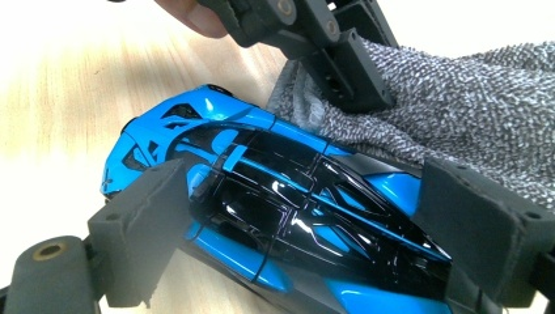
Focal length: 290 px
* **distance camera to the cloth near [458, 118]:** 4 in
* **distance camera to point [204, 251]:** 3 in
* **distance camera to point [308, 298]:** 3 in
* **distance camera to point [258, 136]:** 4 in
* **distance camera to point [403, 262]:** 3 in
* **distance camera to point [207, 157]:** 4 in
